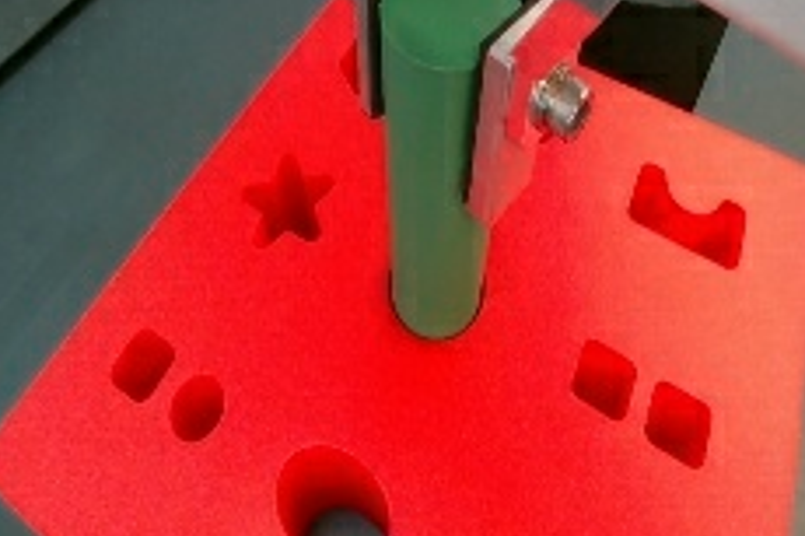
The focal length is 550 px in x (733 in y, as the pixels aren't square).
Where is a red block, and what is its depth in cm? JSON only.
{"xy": [600, 474], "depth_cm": 16.7}
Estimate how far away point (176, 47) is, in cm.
33.6
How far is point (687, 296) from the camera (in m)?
0.19
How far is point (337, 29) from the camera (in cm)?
26.5
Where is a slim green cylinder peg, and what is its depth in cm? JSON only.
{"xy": [435, 15], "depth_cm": 12.4}
